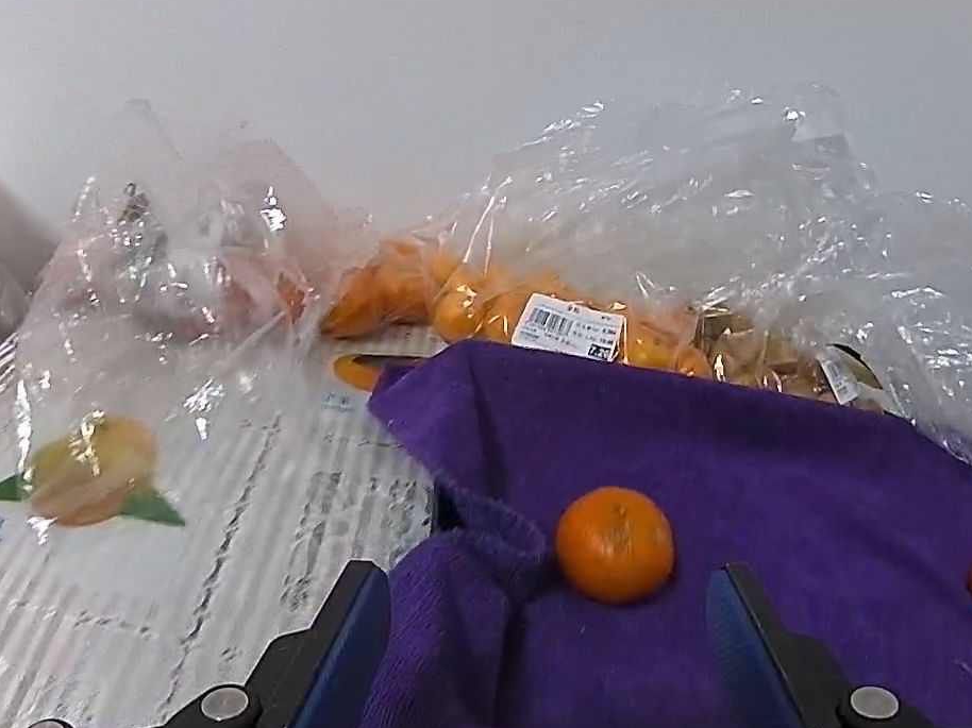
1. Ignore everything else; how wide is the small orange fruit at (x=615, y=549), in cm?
3.9 cm
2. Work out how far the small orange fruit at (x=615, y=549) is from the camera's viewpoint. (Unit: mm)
209 mm
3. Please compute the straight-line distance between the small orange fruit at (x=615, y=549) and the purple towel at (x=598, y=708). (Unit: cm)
5.2 cm
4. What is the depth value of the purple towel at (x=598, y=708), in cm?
18.0 cm
